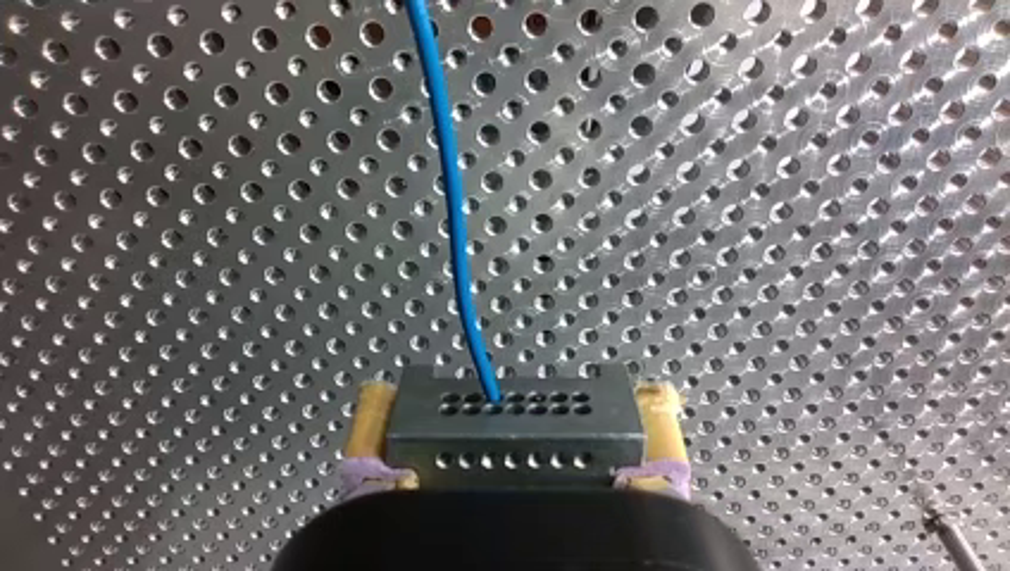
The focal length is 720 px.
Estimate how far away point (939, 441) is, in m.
0.37
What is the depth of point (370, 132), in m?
0.28
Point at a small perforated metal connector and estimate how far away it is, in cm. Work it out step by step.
Location: (510, 427)
Edge pixels: (387, 425), (642, 429)
Size in pixels = sqrt((642 - 387)^2 + (429 - 425)^2) = 255 px
True size ≈ 4.1 cm
Distance from the camera = focal length * true size / size in pixels = 720 * 4.1 / 255 = 11.6 cm
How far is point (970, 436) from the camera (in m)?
0.37
